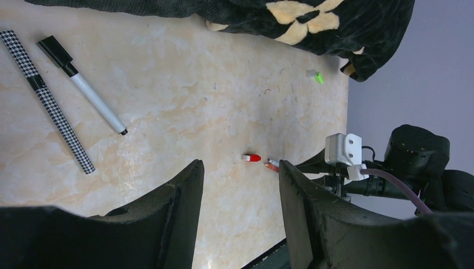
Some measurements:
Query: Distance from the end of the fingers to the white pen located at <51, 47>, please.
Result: 188 millimetres
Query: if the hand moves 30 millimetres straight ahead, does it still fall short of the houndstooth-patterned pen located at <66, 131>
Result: yes
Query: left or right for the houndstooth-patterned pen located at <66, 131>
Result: left
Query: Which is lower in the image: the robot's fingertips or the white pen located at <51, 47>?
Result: the robot's fingertips
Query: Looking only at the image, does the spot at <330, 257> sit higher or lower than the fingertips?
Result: lower
